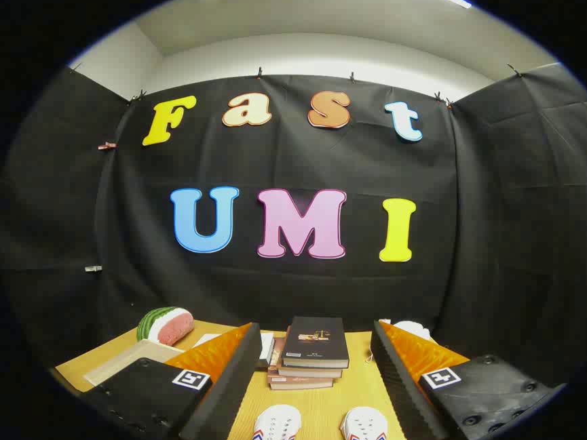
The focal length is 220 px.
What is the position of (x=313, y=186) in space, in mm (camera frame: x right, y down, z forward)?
(83, -170, 954)

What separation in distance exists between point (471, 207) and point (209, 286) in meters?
1.369

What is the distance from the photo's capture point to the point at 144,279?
94.8cm

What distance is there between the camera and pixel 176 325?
64.0cm

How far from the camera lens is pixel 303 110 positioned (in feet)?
3.213

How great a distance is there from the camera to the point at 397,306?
36.16 inches

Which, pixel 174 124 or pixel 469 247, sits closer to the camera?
pixel 469 247

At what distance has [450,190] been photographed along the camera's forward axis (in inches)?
37.30

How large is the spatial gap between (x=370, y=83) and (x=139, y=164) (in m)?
1.381

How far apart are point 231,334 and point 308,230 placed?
835 millimetres

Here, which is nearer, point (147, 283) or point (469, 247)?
point (469, 247)

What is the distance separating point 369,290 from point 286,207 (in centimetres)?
57.2

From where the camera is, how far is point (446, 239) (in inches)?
36.71

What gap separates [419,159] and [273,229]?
0.817m

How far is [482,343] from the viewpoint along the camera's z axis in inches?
23.53

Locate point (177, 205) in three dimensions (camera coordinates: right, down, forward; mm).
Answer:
(-564, -90, 975)

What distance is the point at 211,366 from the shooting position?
0.079 m

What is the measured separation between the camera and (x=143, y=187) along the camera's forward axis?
0.976 metres

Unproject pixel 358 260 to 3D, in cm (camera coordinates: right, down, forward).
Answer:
(28.6, 20.2, 93.7)

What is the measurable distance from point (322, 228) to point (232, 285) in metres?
0.505
